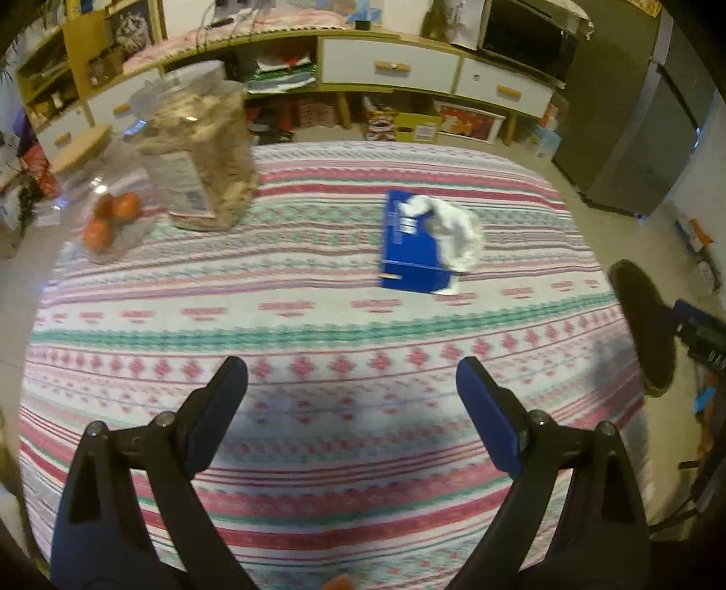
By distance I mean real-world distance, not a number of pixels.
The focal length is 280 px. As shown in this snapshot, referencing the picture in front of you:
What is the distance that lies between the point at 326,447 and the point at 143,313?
186 mm

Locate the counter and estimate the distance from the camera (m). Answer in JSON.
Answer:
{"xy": [317, 327], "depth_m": 0.201}

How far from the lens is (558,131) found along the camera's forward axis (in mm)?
910

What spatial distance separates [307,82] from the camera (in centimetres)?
69.8

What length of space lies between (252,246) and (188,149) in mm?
103

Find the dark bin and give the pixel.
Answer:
(644, 331)

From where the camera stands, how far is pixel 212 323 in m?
0.195

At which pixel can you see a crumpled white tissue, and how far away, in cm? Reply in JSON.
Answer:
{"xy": [458, 226], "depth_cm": 21.6}

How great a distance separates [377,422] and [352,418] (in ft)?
0.056

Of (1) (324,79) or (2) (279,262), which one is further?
(1) (324,79)

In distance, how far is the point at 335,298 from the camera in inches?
8.50

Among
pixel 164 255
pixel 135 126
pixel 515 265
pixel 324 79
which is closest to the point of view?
pixel 135 126

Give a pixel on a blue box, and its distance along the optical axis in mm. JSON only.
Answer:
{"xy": [408, 250], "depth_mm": 220}

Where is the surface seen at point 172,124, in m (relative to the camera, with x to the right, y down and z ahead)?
(-0.136, -0.122, 0.154)

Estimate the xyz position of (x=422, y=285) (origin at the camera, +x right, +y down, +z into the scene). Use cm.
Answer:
(5.8, 0.0, 22.2)

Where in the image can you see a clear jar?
[204,150]

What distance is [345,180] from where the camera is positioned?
289 millimetres

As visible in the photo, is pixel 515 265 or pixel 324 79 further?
pixel 324 79

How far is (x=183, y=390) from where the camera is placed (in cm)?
16.5

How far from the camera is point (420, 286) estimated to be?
0.222 m

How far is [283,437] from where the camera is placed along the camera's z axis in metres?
0.157
